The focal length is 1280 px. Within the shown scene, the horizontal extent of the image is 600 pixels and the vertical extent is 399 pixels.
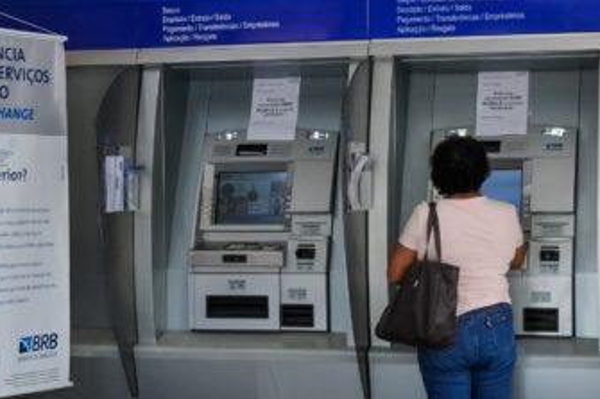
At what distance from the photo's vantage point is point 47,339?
17.0 feet

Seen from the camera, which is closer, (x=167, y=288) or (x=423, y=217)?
(x=423, y=217)

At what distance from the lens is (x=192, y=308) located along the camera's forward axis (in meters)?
5.69

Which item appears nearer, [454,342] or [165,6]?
[454,342]

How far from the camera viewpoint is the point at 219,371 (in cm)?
551

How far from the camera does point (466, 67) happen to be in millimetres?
5518

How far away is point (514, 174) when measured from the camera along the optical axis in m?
5.36

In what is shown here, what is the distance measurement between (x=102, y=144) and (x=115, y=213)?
0.31 meters

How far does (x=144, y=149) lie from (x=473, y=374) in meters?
1.75

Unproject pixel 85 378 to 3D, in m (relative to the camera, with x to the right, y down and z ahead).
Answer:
(-0.95, 0.79, 5.73)

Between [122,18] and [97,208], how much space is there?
0.86 metres

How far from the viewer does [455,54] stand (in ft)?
17.3

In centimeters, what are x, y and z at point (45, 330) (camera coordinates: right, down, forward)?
(-101, 52, 519)

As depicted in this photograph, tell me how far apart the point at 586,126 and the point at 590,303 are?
0.75 meters

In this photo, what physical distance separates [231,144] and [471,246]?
1440 millimetres

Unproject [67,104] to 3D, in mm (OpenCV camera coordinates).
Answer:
(-1032, -422, 5791)

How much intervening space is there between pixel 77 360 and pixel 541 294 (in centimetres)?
205

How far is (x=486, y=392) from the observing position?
485 centimetres

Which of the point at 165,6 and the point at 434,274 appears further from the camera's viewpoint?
the point at 165,6

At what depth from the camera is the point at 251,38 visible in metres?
5.56

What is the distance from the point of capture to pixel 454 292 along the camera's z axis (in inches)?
186
